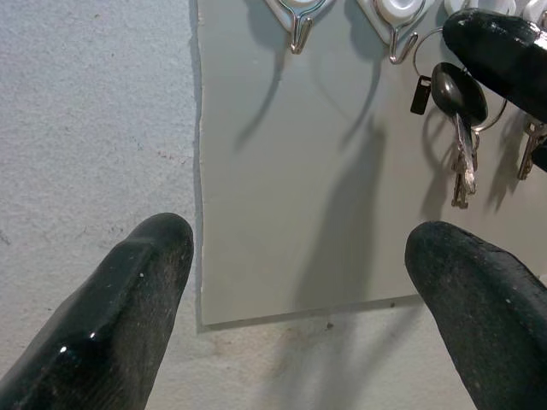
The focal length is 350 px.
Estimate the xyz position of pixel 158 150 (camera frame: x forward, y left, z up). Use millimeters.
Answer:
(183, 62, 28)

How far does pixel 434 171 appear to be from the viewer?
0.232m

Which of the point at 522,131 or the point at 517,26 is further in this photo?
the point at 522,131

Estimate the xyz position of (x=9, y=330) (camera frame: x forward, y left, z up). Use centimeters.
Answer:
(18.7, 14.4, -6.8)

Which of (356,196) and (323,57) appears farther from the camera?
(356,196)

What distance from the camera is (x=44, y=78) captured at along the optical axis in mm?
160

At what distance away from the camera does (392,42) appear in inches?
7.82

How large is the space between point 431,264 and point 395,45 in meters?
0.155

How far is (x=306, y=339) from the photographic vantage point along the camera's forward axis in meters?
0.246

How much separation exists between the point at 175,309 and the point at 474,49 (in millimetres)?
170

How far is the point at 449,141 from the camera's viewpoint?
0.751 ft

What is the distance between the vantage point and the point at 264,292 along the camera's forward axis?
224mm

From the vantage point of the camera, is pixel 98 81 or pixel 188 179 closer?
pixel 98 81

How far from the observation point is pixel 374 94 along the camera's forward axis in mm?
205

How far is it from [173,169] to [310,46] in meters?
0.100

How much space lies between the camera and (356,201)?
8.74 inches

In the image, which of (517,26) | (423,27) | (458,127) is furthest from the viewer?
(423,27)

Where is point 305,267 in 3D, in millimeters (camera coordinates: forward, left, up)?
(227, -19, -41)

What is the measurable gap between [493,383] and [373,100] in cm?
17.0

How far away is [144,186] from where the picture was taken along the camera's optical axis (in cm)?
18.6

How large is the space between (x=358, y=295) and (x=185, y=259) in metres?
0.181

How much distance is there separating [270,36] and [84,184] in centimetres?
12.3

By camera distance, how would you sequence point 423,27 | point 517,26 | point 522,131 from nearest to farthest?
point 517,26, point 423,27, point 522,131
